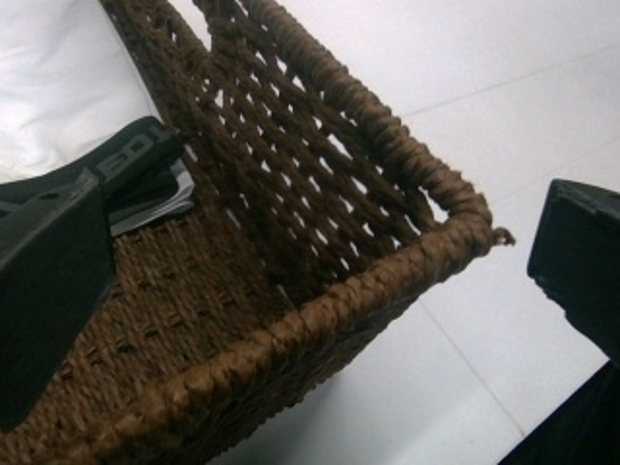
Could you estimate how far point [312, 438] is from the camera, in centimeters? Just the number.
17.9
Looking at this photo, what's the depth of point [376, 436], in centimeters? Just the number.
18.5
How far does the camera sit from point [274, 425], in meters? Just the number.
0.179
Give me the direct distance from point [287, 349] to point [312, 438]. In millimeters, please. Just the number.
123
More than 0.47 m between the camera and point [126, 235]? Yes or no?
No.
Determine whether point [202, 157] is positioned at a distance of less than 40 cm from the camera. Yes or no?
Yes.
